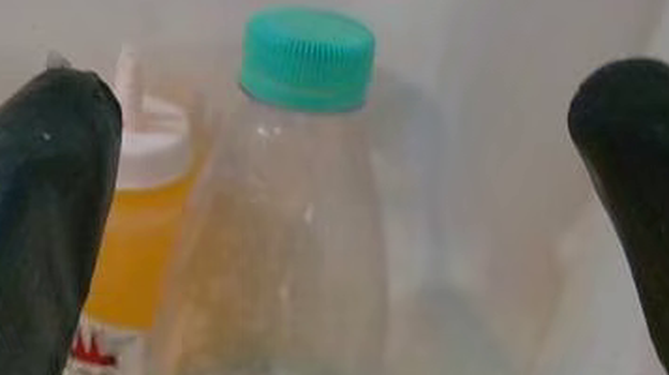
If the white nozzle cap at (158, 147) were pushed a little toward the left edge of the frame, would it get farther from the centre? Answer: yes
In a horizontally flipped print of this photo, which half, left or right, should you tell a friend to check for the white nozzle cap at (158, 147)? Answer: right
